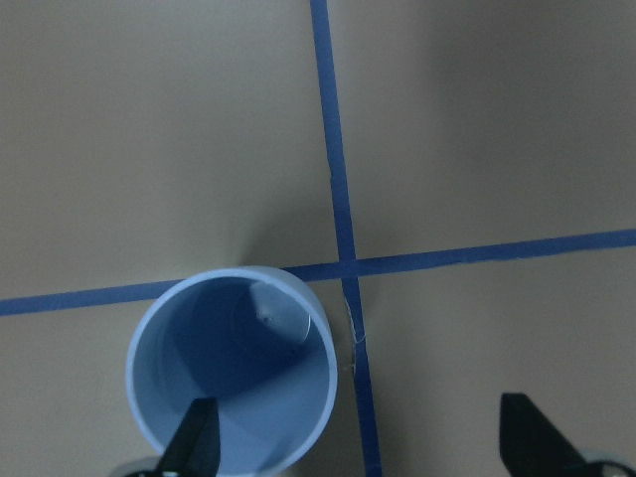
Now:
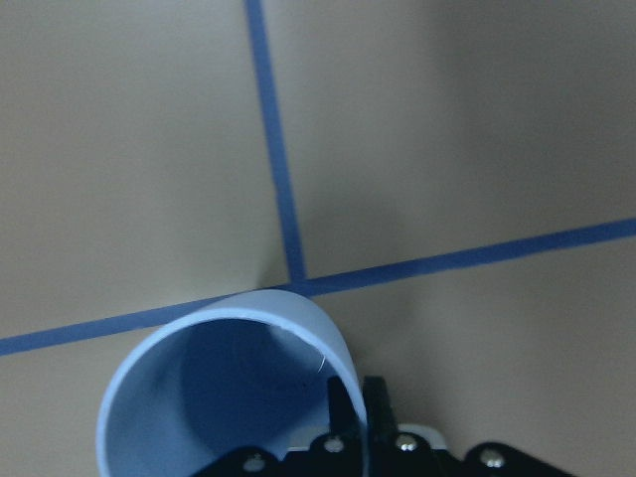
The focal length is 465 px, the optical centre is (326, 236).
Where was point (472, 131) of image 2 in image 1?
[464, 129]
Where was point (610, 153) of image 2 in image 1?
[581, 156]
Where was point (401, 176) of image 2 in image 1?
[401, 164]
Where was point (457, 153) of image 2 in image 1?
[450, 147]
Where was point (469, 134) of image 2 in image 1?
[461, 132]
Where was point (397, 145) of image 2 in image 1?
[398, 137]
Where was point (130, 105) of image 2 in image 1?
[163, 86]
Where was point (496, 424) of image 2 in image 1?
[471, 389]
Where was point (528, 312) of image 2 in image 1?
[504, 290]
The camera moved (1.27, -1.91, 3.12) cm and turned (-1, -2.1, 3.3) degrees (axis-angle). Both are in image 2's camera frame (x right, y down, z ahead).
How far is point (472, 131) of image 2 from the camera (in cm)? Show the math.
In image 1: (464, 129)
Lens distortion: small
Corrected for the turn = (464, 129) rotated by (1, 2.1, -3.3) degrees = (477, 111)
Disparity in y = 111 - 131 = -20 px
Pixels from centre = 111 - 236 = -125 px
Depth = (focal length * move down - pixels from centre * move ahead) / disparity = (465 * (-1.91) - (-125) * 3.12) / (-20) = (-888.15 - (-390)) / (-20) = -498.15 / (-20) = 24.9 cm
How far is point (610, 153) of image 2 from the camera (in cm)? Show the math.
In image 1: (581, 156)
Lens distortion: small
Corrected for the turn = (581, 156) rotated by (1, 2.1, -3.3) degrees = (599, 130)
Disparity in y = 130 - 153 = -23 px
Pixels from centre = 130 - 236 = -106 px
Depth = (focal length * move down - pixels from centre * move ahead) / disparity = (465 * (-1.91) - (-106) * 3.12) / (-23) = (-888.15 - (-330.72)) / (-23) = -557.43 / (-23) = 24.2 cm
